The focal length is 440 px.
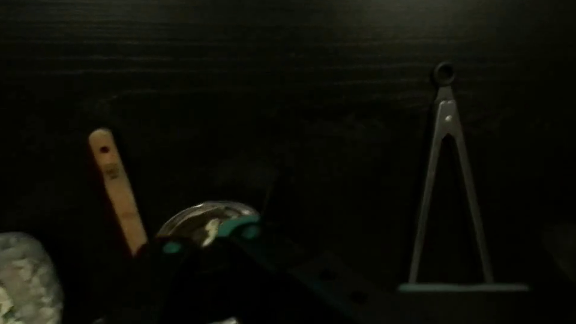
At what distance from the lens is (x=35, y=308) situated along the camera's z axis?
44.3 centimetres

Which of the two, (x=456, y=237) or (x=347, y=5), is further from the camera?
(x=456, y=237)

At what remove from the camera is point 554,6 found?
37.4cm

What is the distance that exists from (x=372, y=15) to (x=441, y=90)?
9.5cm

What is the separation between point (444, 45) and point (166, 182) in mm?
301

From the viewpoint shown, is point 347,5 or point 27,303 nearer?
point 347,5

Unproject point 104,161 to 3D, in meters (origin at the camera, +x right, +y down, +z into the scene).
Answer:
(-0.176, -0.001, 0.443)

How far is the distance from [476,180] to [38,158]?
1.420 ft

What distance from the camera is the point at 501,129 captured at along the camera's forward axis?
1.336 feet

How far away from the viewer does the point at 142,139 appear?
445 mm

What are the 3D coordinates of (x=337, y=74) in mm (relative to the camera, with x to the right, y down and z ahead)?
(47, -83, 410)

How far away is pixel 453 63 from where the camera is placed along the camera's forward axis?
396 mm

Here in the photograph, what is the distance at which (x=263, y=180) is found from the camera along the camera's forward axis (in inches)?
17.50

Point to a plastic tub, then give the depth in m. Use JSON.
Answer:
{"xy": [24, 248], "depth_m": 0.454}

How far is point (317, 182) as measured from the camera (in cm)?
44.0

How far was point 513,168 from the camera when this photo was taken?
416mm

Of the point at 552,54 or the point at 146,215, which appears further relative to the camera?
the point at 146,215
